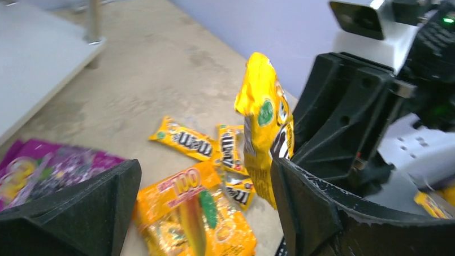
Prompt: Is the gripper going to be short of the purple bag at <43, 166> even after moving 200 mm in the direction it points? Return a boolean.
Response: false

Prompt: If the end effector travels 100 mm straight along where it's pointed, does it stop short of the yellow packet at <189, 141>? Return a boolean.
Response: true

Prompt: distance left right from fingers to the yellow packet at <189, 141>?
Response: It comes to 47 mm left.

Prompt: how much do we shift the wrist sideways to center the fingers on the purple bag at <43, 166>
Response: 214 mm left, approximately.

